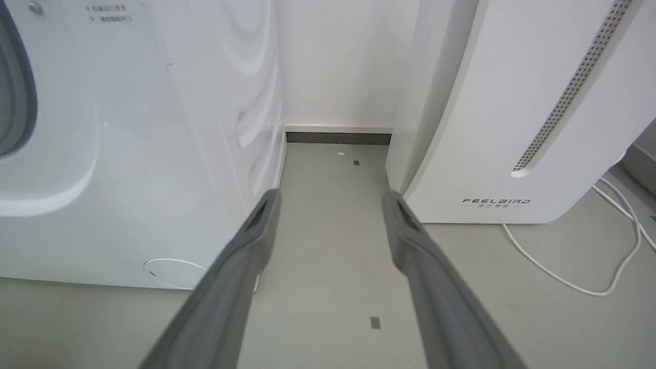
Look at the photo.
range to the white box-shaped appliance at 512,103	360 mm.
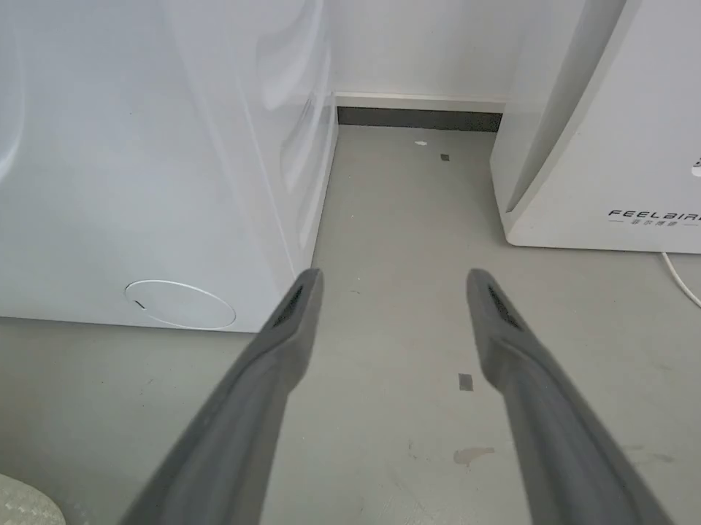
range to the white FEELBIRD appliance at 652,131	340 mm.
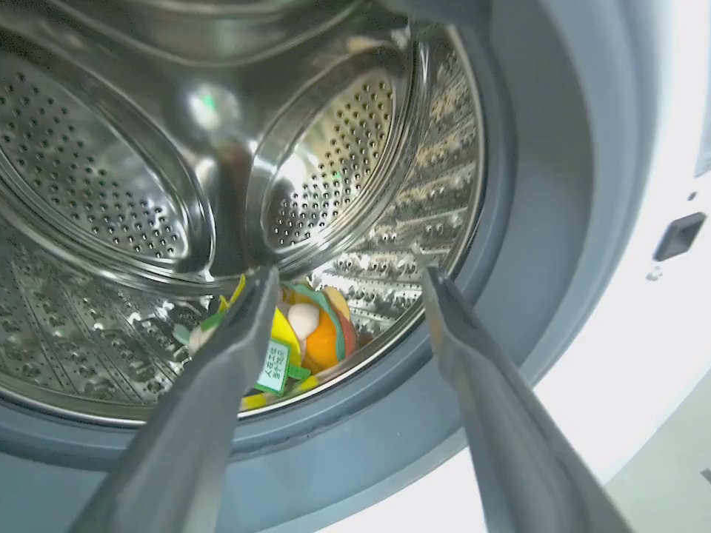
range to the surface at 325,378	299 mm.
